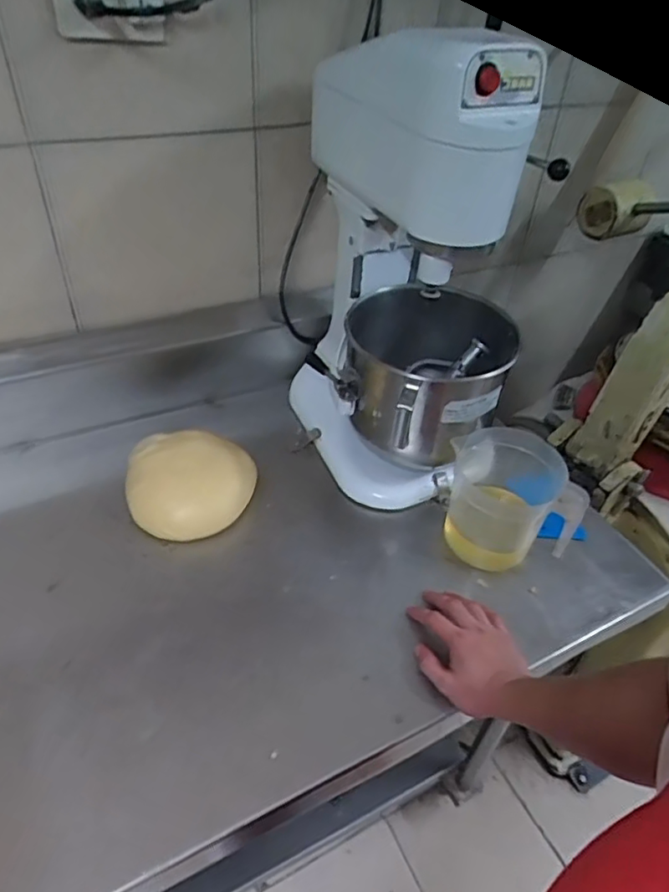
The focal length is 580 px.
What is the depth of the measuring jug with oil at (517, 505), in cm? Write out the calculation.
Edges: (448, 499), (589, 500)
True size ≈ 19.4 cm
Apparent size = √((589 - 448)² + (500 - 499)²) = 141 px
Distance = focal length · true size / apparent size = 580 · 19.4 / 141 = 79.8 cm
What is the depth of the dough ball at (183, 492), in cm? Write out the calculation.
Edges: (124, 483), (257, 483)
True size ≈ 19.1 cm
Apparent size = 257 - 124 = 133 px
Distance = focal length · true size / apparent size = 580 · 19.1 / 133 = 83.3 cm
